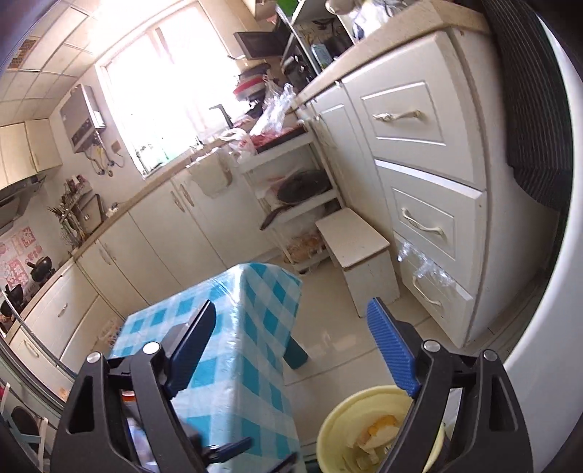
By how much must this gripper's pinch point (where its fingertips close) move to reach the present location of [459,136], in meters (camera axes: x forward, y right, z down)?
(0.076, 0.216, -0.175)

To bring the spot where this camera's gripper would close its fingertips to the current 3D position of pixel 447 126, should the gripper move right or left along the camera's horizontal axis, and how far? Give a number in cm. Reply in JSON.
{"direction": "right", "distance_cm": 20.7}

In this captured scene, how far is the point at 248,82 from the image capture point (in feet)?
3.49

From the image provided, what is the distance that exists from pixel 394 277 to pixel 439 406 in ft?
2.42

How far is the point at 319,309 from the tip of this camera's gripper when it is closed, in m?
0.80

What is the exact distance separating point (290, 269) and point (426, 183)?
2.861 feet

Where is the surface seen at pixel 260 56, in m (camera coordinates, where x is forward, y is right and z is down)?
(0.982, -0.186, -1.121)

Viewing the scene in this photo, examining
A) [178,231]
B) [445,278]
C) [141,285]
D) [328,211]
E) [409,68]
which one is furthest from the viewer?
[141,285]

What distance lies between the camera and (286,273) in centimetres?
73.9

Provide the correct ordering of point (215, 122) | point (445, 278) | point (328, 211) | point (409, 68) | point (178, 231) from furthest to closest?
1. point (215, 122)
2. point (178, 231)
3. point (328, 211)
4. point (445, 278)
5. point (409, 68)

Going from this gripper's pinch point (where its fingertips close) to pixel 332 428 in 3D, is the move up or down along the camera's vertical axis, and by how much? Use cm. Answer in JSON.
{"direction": "down", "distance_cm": 30.4}

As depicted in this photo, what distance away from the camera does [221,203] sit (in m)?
1.15

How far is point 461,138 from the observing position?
0.20 meters

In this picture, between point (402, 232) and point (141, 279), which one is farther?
point (141, 279)

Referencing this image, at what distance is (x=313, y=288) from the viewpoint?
1012 mm

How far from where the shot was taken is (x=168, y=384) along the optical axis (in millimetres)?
59

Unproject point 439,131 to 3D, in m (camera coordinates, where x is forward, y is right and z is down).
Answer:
(0.235, 0.209, -0.158)

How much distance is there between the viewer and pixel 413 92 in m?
0.23

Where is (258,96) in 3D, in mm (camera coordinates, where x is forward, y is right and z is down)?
(1190, -214, -931)

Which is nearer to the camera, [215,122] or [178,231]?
[178,231]

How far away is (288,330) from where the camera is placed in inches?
24.28

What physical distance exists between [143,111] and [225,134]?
3.786 feet

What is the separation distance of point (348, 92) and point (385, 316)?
1.673ft

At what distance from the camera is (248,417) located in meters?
0.24

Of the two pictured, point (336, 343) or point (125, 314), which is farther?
point (125, 314)

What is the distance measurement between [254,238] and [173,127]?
1143 millimetres

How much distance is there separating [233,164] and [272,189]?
23.7 centimetres
